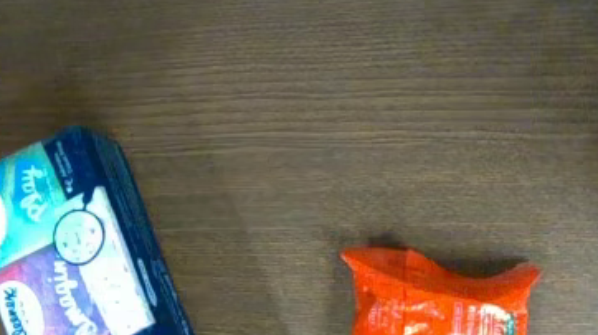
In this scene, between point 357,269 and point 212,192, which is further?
point 212,192

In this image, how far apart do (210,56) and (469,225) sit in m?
0.180

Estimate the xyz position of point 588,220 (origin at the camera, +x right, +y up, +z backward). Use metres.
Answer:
(0.151, -0.027, -0.271)

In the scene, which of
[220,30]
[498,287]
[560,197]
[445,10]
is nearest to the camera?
[498,287]

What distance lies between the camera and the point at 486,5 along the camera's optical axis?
0.303 m

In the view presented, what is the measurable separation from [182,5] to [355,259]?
191mm

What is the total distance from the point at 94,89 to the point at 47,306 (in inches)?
5.57

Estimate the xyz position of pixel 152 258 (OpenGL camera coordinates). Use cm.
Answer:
(-7.9, -4.9, -28.9)

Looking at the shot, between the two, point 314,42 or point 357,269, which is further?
point 314,42

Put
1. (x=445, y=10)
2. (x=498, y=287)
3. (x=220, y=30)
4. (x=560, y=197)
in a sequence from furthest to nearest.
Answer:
(x=220, y=30), (x=445, y=10), (x=560, y=197), (x=498, y=287)

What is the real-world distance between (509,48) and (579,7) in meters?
0.043

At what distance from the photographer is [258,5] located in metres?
0.331

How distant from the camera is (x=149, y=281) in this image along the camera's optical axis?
0.270 m

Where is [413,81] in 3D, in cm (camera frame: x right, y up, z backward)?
(6.5, 4.8, -30.3)

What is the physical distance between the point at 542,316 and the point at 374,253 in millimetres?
93

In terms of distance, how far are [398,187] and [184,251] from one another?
0.129 meters

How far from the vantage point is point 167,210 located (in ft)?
1.044

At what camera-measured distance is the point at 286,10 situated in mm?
326

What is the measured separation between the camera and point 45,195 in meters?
0.271

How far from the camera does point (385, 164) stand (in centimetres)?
29.7

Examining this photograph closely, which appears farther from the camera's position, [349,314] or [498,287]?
[349,314]

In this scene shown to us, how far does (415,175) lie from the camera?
0.961 feet

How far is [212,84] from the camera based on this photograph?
1.074 ft
